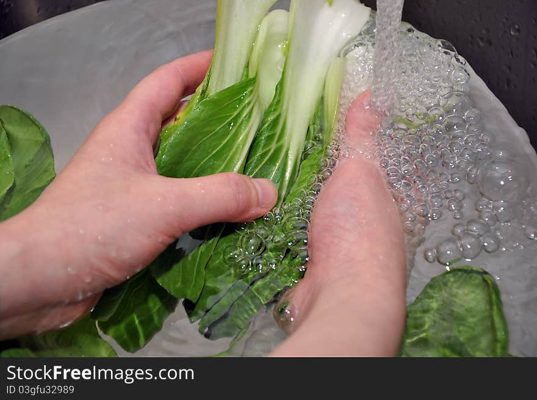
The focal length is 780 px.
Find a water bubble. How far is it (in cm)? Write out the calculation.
Location: (501, 179)
Endpoints: (477, 177), (526, 182)
Size in pixels = sqrt((526 - 477)^2 + (182 - 177)^2) = 49 px
Physical size: about 2.9 cm
Distance = focal length * physical size / size in pixels = 780 * 2.9 / 49 = 46.2 cm
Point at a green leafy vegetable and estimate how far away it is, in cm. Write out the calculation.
Location: (457, 317)
Endpoints: (404, 334), (501, 303)
Size in pixels = sqrt((501 - 404)^2 + (334 - 303)^2) = 102 px
Physical size: about 5.1 cm
Distance = focal length * physical size / size in pixels = 780 * 5.1 / 102 = 39.0 cm
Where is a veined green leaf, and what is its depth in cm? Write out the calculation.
Location: (238, 282)
Endpoints: (204, 333), (330, 134)
Size in pixels = sqrt((330 - 204)^2 + (333 - 134)^2) = 236 px
Physical size: about 12.5 cm
Distance = focal length * physical size / size in pixels = 780 * 12.5 / 236 = 41.3 cm
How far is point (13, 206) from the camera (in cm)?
43.1
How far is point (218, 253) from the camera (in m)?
0.414
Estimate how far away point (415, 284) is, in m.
0.427
